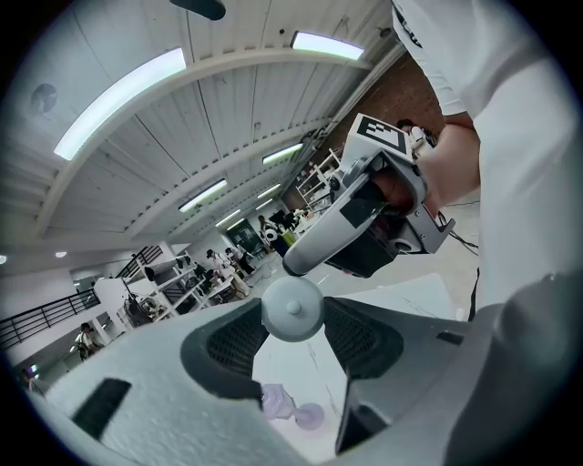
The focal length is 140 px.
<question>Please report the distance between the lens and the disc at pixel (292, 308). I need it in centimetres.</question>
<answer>8.7 centimetres</answer>
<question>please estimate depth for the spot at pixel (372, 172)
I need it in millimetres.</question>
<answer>111 millimetres</answer>
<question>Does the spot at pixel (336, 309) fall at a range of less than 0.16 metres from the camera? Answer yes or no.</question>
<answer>Yes</answer>
